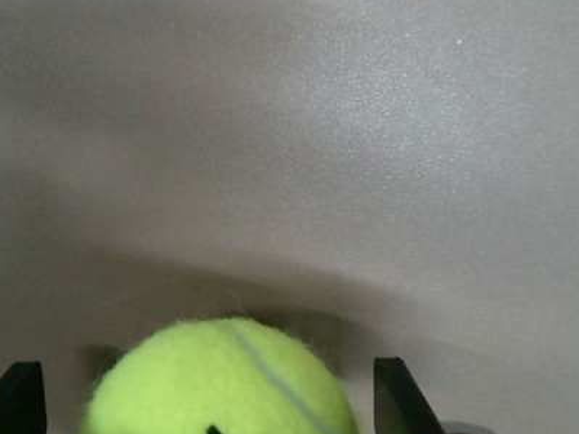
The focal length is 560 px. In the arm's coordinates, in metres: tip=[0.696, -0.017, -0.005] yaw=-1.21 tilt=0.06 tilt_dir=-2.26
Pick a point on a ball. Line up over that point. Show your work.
Ball: at (216, 420)
Where the gripper would land: (210, 372)
Offset right in the image ≈ 0.003 m
Offset up in the image ≈ 0.018 m (measured in the arm's xy plane; from this camera angle, the point appears below the landing spot)
Image right, in the arm's axes = (cos(yaw), sin(yaw)) = (cos(-1.21), sin(-1.21)) = (0.353, -0.936)
Image up, in the arm's axes = (-sin(yaw), cos(yaw)) = (0.936, 0.353)
Move = offset right × image right + offset up × image up = 0.003 × (0.353, -0.936) + 0.018 × (0.936, 0.353) = (0.018, 0.004) m
Target = tip + move = (0.696, -0.017) + (0.018, 0.004) = (0.714, -0.013) m
Distance to move = √(0.018² + 0.004²) = 0.018 m
Lined up before moving (within 0.02 m)? 0.018 < 0.02, so yes
